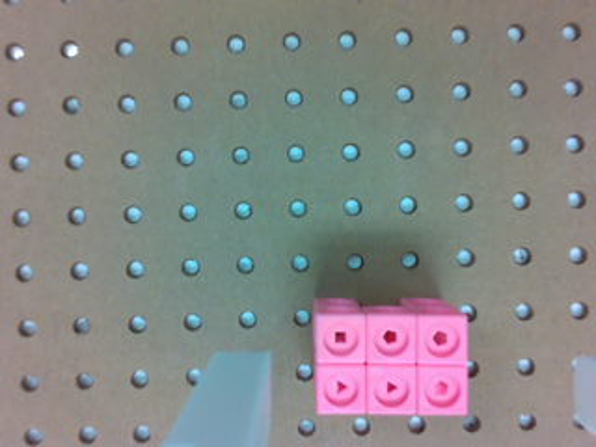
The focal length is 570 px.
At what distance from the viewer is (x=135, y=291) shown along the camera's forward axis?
0.264 metres

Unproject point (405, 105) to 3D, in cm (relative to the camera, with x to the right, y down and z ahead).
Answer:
(4.8, -5.3, 26.1)

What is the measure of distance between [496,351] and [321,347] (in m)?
0.091

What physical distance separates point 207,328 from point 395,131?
0.411ft

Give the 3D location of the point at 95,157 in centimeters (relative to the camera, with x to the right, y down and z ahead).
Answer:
(-9.3, -3.0, 26.3)

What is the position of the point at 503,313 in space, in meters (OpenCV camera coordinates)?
(0.093, 0.042, 0.263)

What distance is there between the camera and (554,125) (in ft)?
0.855

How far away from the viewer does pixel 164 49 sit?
261mm

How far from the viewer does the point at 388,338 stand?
230 mm

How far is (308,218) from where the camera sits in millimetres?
262

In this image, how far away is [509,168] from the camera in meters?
0.261

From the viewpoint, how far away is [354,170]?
262 mm

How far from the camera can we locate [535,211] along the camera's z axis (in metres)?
0.262

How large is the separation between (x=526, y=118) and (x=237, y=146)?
13.2cm

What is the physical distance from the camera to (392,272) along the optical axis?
0.263m

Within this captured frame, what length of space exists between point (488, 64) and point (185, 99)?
13.9 cm

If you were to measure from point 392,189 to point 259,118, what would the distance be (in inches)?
2.70

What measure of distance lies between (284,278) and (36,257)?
11.4 centimetres
